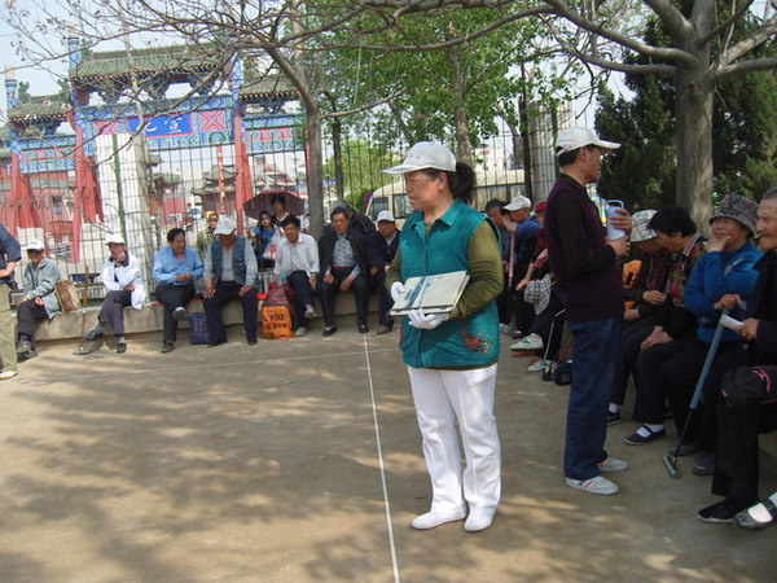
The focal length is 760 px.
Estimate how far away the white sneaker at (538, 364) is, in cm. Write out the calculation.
Edge pixels: (528, 366), (552, 365)
Actual size across the view ≈ 18.4 cm
Size in the image = √((552 − 528)² + (366 − 365)²) = 24 px
Depth = focal length × actual size ÷ size in the image = 760 × 18.4 ÷ 24 = 582.7 cm
